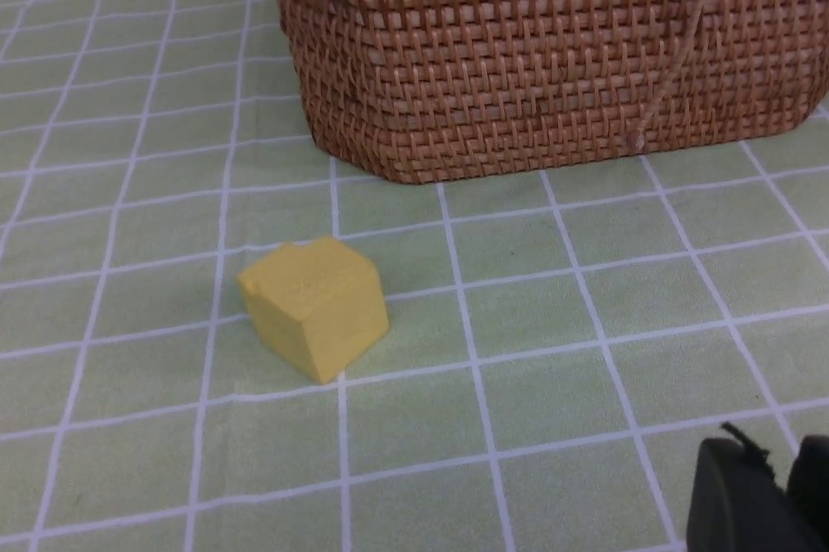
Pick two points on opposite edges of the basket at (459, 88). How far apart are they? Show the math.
Real size ≈ 24.4 cm
Edge pixels: (299, 92), (826, 92)
Apparent size = 826 - 299 = 527 px
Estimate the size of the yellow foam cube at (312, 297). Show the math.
Real size ≈ 4.8 cm
Edge pixels: (273, 251), (361, 354)
Apparent size = √((361 - 273)² + (354 - 251)²) = 135 px
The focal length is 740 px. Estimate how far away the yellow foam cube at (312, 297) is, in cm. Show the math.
Depth = focal length × real size / apparent size = 740 × 4.8 / 135 = 26.3 cm
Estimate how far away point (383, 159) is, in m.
0.330
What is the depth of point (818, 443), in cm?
11.0
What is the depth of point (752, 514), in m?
0.088
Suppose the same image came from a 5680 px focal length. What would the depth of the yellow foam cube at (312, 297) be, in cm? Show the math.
Depth = focal length × real size / apparent size = 5680 × 4.8 / 135 = 202.0 cm
